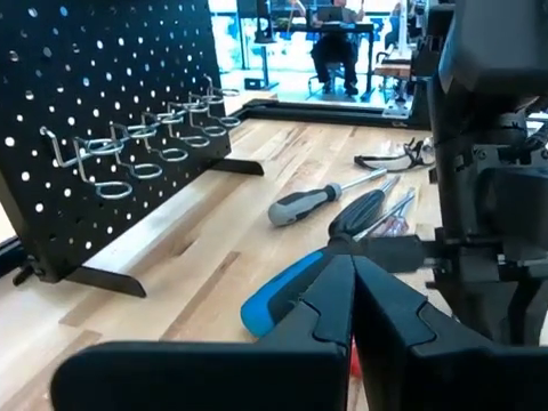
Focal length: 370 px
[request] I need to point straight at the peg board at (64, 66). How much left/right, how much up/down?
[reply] Left: 20.2cm, then up: 6.2cm.
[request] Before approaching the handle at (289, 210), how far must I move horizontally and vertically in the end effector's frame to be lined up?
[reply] Left: 4.1cm, then down: 8.4cm.
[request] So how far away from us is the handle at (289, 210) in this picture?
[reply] 40.5cm.
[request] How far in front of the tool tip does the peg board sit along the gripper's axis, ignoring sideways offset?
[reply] 20.0cm.
